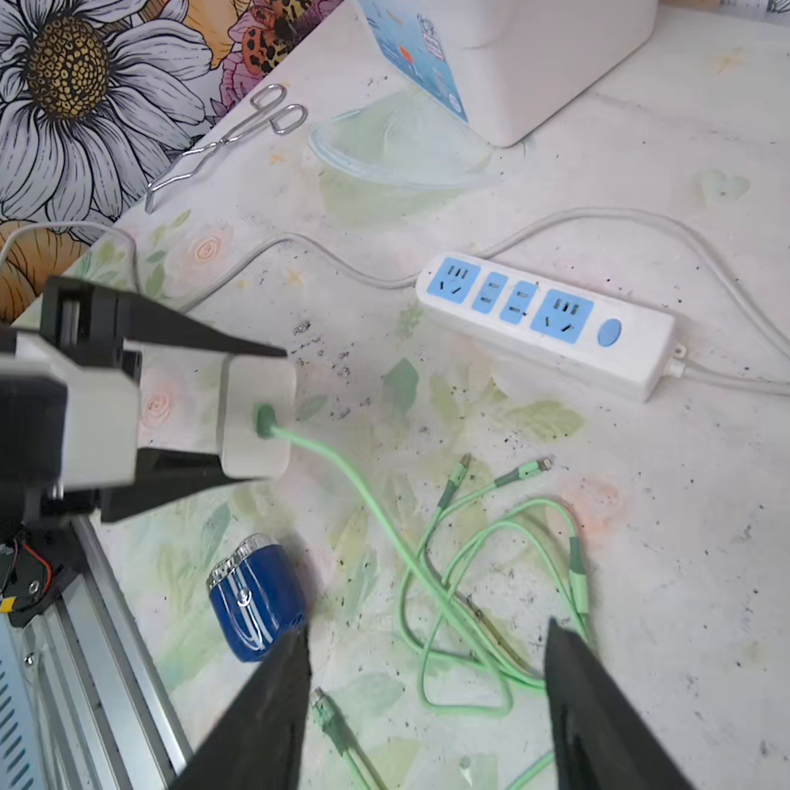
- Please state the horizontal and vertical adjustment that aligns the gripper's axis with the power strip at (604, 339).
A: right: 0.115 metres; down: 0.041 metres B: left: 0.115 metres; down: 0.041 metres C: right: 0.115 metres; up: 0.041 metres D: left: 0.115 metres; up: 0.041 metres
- A
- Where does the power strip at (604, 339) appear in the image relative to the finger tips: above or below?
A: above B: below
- A
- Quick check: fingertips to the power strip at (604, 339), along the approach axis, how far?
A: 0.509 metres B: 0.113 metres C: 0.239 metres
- C
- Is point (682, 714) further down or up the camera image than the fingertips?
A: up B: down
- B
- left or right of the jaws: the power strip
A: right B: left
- A
